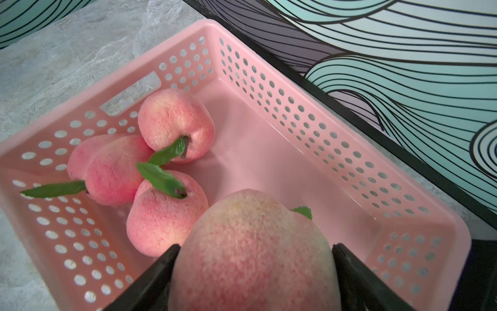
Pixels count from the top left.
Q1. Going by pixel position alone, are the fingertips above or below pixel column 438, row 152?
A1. below

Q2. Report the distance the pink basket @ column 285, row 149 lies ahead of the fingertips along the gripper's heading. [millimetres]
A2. 163

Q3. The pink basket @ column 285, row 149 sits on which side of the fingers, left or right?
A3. right

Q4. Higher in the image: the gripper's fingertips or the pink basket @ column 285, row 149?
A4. the pink basket @ column 285, row 149

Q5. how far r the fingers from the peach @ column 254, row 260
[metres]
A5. 0.033

